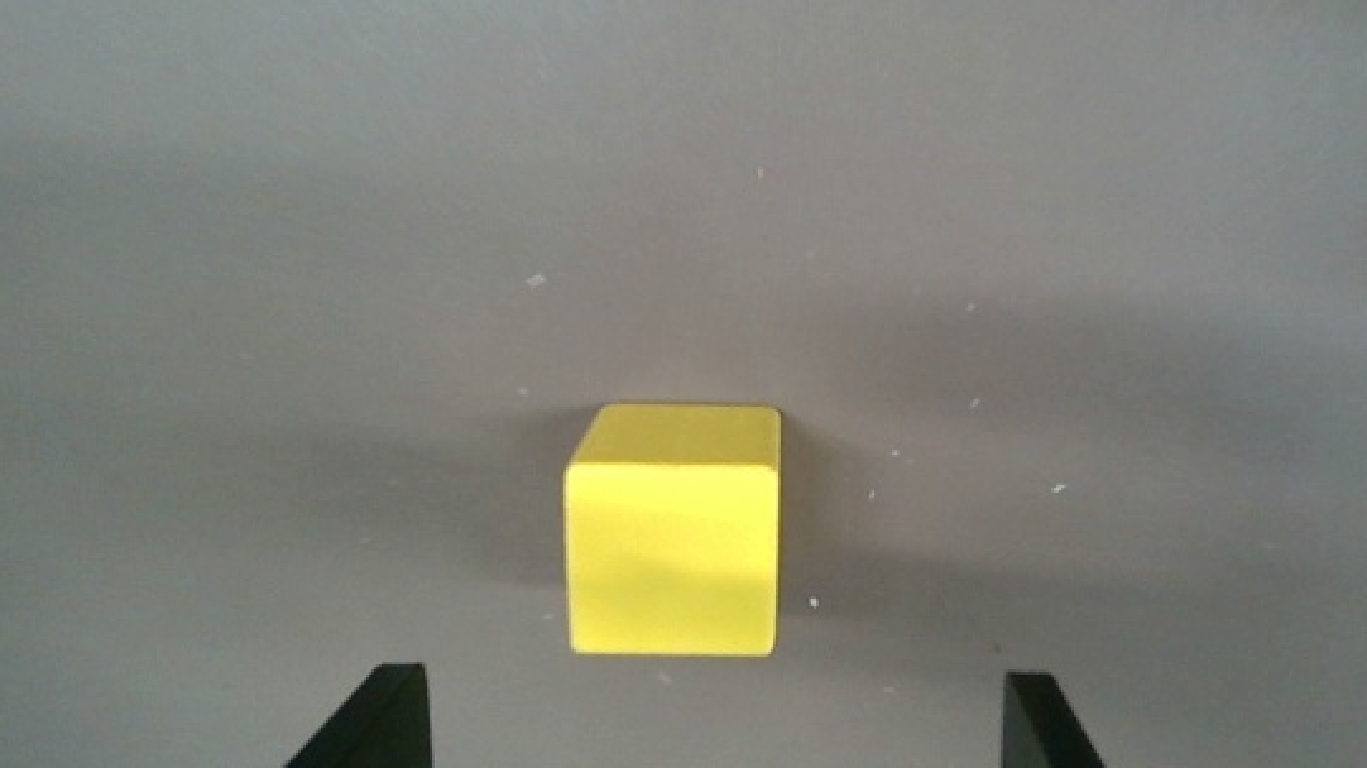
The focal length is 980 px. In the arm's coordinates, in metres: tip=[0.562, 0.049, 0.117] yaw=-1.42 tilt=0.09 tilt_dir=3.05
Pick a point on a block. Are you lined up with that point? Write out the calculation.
Block: at (678, 531)
Spot straight below the gripper: (747, 528)
Error right in the image ≈ -0.016 m
Error up in the image ≈ -0.001 m
Image right, in the arm's axes = (cos(yaw), sin(yaw)) = (cos(-1.42), sin(-1.42)) = (0.150, -0.989)
Image up, in the arm's axes = (-sin(yaw), cos(yaw)) = (0.989, 0.150)
Move = error right × image right + error up × image up = -0.016 × (0.150, -0.989) + (-0.001) × (0.989, 0.150) = (-0.003, 0.016) m
Target = tip + move = (0.562, 0.049) + (-0.003, 0.016) = (0.559, 0.065) m
Distance to move = √((-0.003)² + 0.016²) = 0.016 m
Lined up (within 0.02 m)? 0.016 < 0.02, so yes
